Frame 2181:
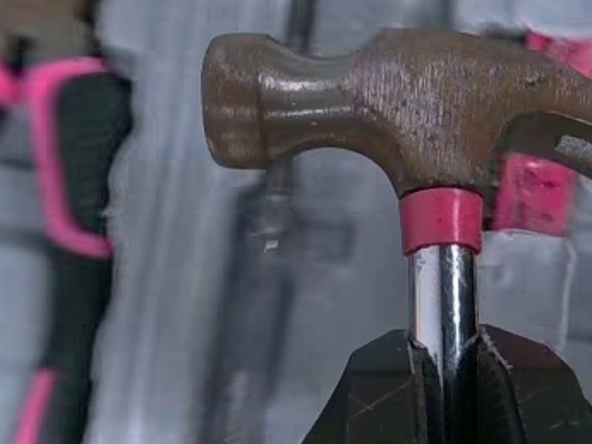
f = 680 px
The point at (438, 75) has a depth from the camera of 9.7 centimetres.
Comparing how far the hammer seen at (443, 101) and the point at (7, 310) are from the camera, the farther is the point at (7, 310).
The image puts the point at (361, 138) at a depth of 10.2 centimetres.
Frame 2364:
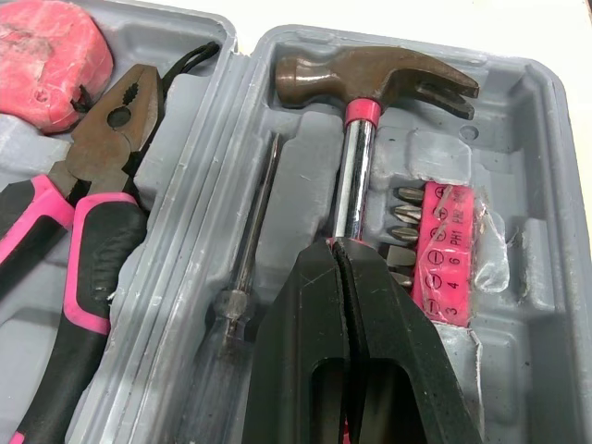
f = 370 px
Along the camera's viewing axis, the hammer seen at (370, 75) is 13.6 centimetres out.
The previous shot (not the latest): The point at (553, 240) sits 14.9 centimetres from the camera.
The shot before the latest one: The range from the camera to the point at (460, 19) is 16.0 centimetres.
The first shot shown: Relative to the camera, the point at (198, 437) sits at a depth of 15.0 centimetres.
